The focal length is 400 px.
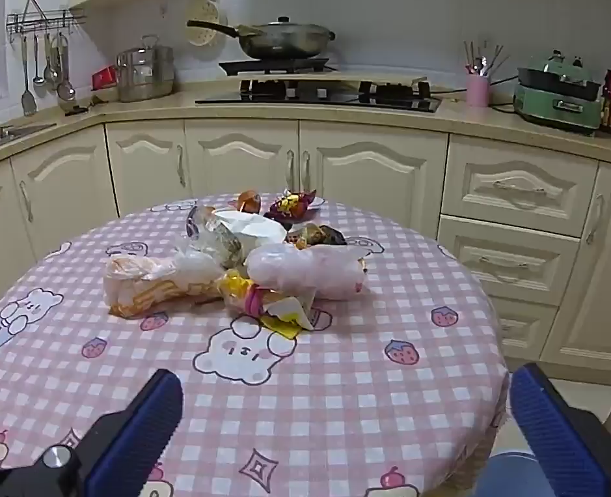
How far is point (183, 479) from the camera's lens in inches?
8.45

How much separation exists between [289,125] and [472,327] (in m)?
0.87

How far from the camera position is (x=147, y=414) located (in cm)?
9.1

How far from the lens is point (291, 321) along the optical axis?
352mm

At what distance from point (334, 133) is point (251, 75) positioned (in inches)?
15.48

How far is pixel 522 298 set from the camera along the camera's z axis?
1029 millimetres

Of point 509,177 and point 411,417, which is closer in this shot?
point 411,417

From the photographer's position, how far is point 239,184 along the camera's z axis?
1.23 meters

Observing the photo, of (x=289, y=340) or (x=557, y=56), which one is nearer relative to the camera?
(x=289, y=340)

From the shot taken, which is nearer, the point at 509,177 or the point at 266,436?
the point at 266,436

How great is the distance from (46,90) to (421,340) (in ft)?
6.57

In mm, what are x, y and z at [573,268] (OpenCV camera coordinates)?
(737, 51, 928)

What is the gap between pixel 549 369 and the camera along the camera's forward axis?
1.09 m

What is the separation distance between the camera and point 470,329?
335 millimetres

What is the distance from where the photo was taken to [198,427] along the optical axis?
0.834 ft

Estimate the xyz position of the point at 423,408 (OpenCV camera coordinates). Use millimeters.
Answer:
(83, 115, 263)

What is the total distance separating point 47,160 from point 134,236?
90.8 centimetres

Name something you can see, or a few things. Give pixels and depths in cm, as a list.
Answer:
- lidded wok (286, 40): 121.0 cm
- rail (45, 24): 139.4 cm
- counter (472, 118): 95.6 cm
- pink checked cloth (315, 395): 28.0 cm
- hob (322, 92): 110.7 cm
